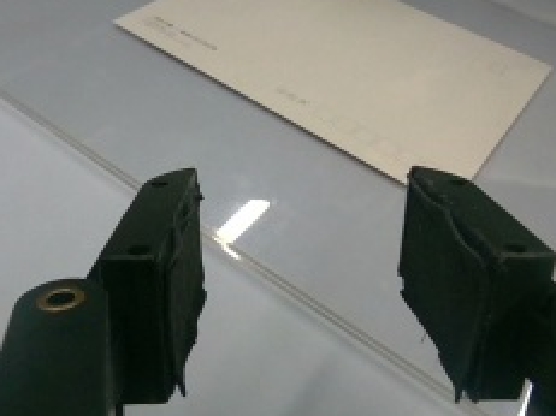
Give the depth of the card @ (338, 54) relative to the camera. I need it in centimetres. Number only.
26.9
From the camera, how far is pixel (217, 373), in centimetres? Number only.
14.7
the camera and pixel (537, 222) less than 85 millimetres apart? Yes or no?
No
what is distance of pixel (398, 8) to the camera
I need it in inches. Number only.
12.2
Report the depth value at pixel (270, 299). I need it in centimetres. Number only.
16.6
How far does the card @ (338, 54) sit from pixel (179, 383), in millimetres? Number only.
218
